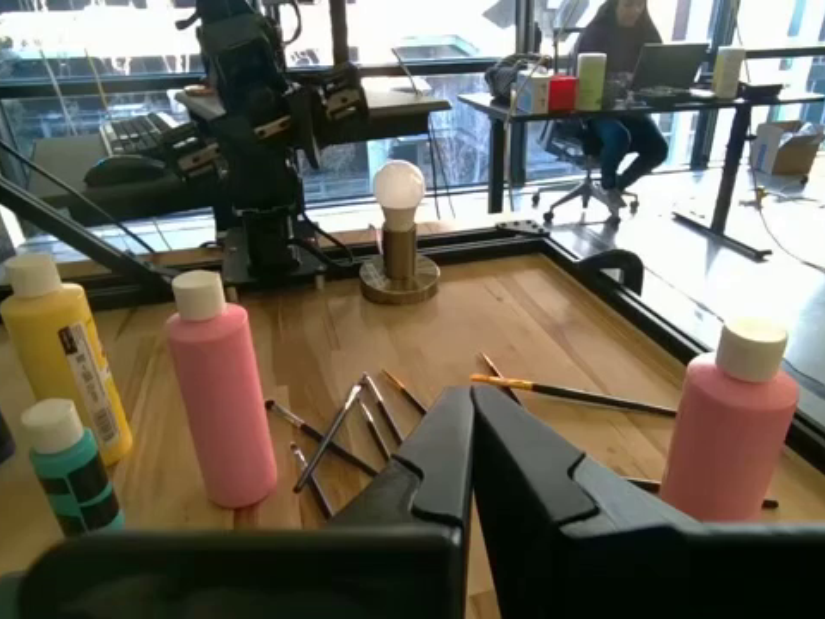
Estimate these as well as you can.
(1) Would a rightward swipe starting at the white cap @ (x=751, y=337), as seen by the camera, head toward the tall pink bottle @ (x=210, y=337)? Format: JSON
Solution: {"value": "no"}
(2) If the camera photo were rotated 360 degrees, which side of the white cap @ (x=751, y=337) would the tall pink bottle @ (x=210, y=337) appear on: left or right? Format: JSON
Solution: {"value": "left"}
